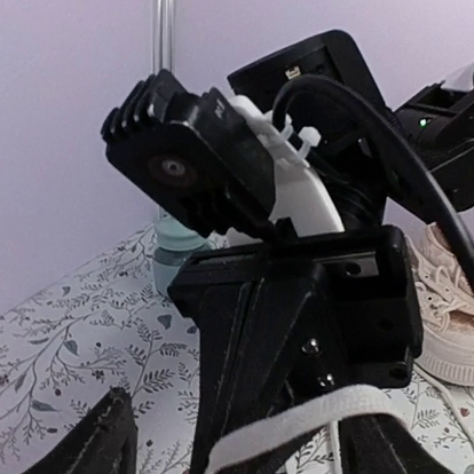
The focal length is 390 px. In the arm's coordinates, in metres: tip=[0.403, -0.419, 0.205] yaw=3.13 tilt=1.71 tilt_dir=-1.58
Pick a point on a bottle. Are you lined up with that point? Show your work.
Bottle: pixel (178, 243)
Spot straight below the gripper: (238, 444)
Offset right in the image: about -0.074 m
Offset up in the image: about 0.367 m
Image right, in the arm's axes = (cos(yaw), sin(yaw)) = (cos(3.13), sin(3.13)) = (-1.000, 0.012)
Image up, in the arm's axes = (-sin(yaw), cos(yaw)) = (-0.012, -1.000)
Move = offset right * image right + offset up * image up = -0.074 * (-1.000, 0.012) + 0.367 * (-0.012, -1.000) = (0.070, -0.368) m
Target = tip + move = (0.403, -0.419) + (0.070, -0.368) = (0.473, -0.787) m
Length of the move = sqrt(0.070^2 + (-0.368)^2) = 0.375 m
Lined up (within 0.02 m)? 0.375 >= 0.02, so no
